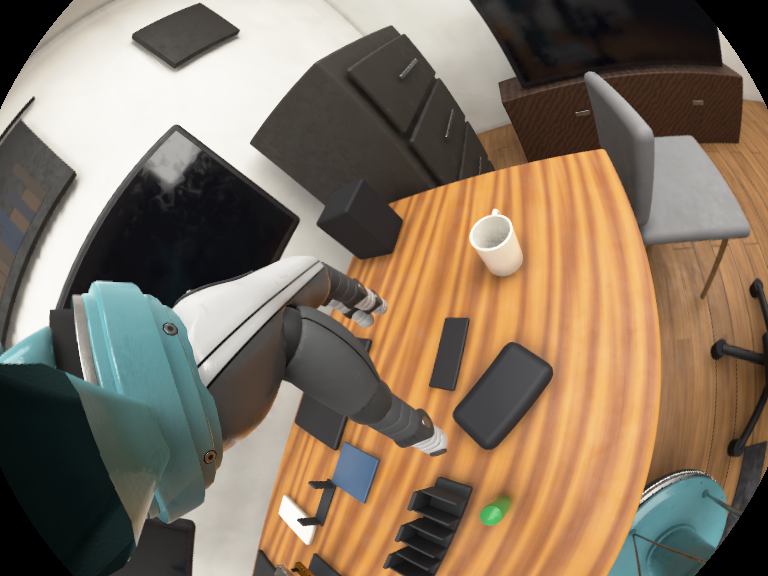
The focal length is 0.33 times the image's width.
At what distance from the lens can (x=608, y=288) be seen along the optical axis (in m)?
0.282

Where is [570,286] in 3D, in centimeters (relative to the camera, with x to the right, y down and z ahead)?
(29.5, -0.2, 33.0)

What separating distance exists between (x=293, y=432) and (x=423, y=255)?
56.3cm

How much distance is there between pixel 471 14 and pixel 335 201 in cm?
196.4

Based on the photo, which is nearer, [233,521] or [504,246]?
[504,246]

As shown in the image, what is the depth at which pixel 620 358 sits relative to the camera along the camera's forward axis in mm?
231

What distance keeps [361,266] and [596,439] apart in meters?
0.673

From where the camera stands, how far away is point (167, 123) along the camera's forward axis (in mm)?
563

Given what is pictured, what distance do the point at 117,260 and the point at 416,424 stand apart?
18.41 inches

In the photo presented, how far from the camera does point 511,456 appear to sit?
27.0 cm

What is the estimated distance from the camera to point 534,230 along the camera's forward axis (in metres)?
0.419

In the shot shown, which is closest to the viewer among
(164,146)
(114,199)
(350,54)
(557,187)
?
(114,199)

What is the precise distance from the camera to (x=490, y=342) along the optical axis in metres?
0.383

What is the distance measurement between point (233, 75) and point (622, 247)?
4.821 ft

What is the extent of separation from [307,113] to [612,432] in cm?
94.2

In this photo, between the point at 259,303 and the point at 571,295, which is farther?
the point at 571,295

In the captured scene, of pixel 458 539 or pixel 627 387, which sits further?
pixel 458 539

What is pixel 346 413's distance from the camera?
92mm

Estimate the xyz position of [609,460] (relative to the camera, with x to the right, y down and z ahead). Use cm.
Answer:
(28.4, 21.7, 17.7)

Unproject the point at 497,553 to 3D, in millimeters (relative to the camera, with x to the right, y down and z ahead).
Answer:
(157, 368, 188)

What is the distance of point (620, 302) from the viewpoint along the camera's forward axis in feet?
0.855

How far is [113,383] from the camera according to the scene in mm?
24

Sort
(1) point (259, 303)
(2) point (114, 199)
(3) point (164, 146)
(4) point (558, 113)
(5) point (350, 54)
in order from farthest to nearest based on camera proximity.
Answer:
(4) point (558, 113), (5) point (350, 54), (3) point (164, 146), (2) point (114, 199), (1) point (259, 303)
